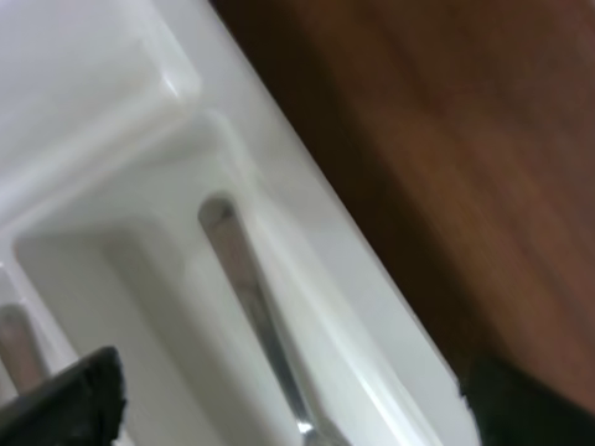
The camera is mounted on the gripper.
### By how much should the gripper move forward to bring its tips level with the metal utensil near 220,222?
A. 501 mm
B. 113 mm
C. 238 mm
B

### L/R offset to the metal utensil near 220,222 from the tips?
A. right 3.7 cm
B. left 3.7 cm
B

